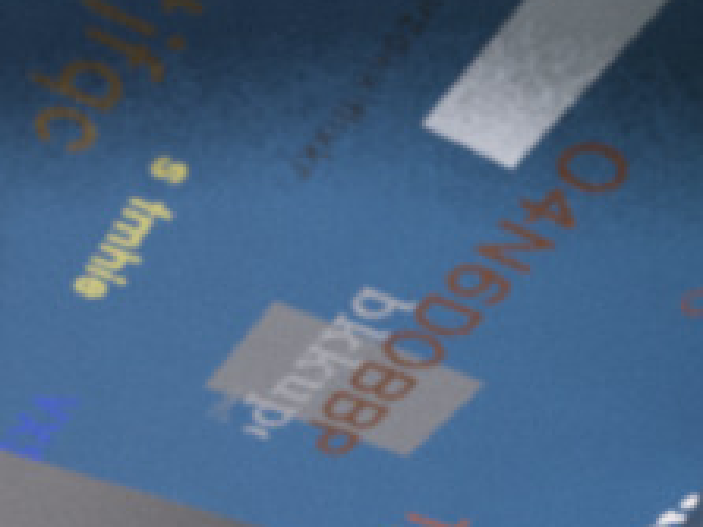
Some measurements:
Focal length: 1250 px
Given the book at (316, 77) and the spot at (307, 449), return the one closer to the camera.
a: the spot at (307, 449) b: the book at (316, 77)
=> b
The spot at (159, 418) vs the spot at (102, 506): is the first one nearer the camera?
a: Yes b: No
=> a
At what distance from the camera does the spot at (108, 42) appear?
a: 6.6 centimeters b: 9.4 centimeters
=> a
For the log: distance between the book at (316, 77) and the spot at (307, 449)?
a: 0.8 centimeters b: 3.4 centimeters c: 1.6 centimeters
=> b
